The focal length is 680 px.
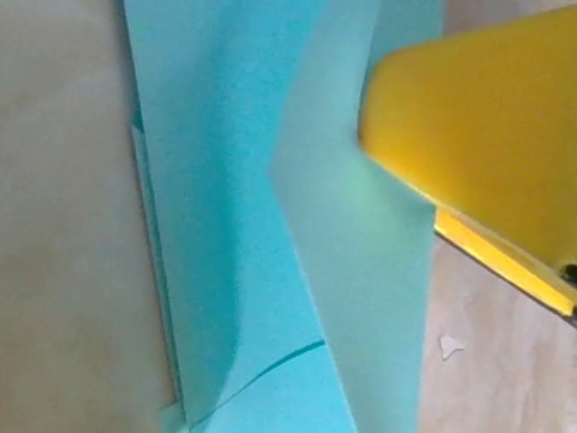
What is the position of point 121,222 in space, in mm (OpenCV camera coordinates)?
(-22, 1, 92)

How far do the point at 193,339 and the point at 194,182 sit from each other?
23mm

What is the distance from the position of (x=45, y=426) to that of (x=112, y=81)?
44 millimetres

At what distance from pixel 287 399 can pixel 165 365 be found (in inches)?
1.16

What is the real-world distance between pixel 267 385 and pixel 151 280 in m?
0.03

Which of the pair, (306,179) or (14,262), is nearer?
(14,262)

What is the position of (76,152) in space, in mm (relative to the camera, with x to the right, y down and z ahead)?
(-26, -8, 86)

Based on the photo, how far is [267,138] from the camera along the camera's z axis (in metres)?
0.11

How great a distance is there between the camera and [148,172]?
95 mm

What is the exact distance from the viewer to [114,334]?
9.1 centimetres

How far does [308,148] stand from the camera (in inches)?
4.24

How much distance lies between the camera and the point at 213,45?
102 mm

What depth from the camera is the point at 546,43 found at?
0.08 metres

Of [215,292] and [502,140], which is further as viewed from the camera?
[215,292]

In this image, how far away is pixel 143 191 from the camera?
94mm

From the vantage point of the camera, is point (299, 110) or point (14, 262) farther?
point (299, 110)

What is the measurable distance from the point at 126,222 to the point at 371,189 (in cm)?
3.9

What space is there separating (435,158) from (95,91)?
0.04m

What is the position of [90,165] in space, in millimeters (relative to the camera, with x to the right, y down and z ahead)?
(-25, -6, 87)

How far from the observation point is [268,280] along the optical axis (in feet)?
0.38

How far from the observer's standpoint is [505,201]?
80mm
